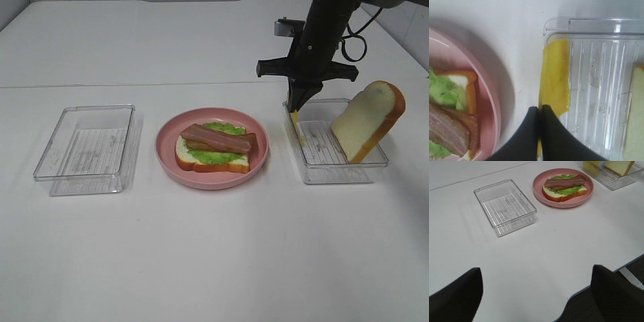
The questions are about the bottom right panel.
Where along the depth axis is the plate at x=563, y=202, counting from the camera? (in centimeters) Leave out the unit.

54.7

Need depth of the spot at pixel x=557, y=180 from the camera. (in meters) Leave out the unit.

0.571

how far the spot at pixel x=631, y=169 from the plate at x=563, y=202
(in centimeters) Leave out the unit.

31.6

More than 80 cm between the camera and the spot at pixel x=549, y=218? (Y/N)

N

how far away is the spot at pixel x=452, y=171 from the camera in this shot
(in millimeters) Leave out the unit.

704

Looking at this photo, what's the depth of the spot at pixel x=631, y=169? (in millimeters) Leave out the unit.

630

